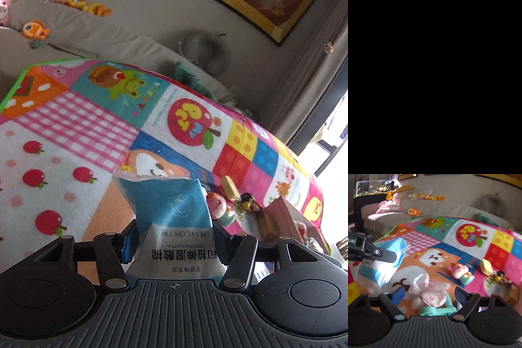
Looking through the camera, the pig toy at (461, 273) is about 0.237 m away.
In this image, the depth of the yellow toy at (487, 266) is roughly 0.286 m.
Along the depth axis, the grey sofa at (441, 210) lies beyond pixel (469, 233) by 0.747 m.
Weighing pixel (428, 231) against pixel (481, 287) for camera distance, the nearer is pixel (481, 287).
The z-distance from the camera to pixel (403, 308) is 0.165 m.
